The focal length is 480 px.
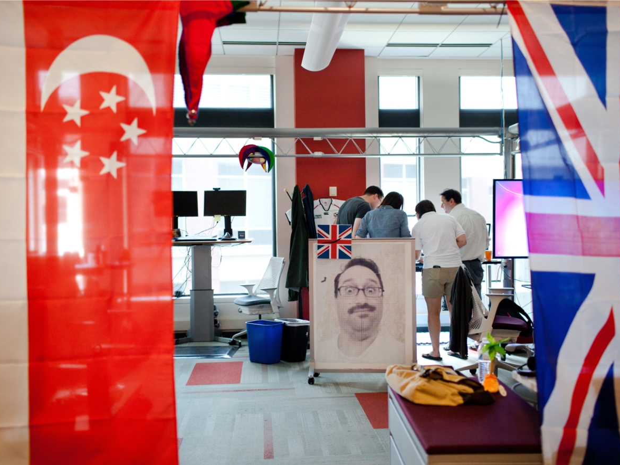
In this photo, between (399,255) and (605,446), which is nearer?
(605,446)

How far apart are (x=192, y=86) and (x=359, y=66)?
17.4 ft

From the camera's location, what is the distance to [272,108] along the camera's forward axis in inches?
270

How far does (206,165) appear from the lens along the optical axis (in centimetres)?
680

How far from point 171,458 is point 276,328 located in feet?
9.05

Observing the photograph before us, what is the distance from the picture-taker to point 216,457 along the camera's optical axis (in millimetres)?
2601

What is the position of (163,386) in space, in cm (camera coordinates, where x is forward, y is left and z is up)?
(179, 54, -57)

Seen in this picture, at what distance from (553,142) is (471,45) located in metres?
5.40

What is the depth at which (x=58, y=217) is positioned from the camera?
5.84 ft

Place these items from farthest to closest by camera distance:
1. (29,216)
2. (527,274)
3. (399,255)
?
(527,274) > (399,255) > (29,216)

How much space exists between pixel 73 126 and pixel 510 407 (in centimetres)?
206

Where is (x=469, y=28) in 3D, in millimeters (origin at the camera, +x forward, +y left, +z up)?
(5961, -2002, 2549)

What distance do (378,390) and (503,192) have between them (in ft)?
7.87

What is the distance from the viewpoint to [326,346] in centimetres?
382

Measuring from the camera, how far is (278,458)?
2.59 meters

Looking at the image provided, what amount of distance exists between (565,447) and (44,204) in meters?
2.13

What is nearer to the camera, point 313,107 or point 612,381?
point 612,381

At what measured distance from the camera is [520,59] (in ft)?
6.25

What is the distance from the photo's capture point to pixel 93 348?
178cm

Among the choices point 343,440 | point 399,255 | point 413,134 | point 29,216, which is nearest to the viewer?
point 29,216

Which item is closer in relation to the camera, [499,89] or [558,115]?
[558,115]

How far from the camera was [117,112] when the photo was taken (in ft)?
5.92

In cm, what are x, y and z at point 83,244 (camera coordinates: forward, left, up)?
(179, 84, -4)
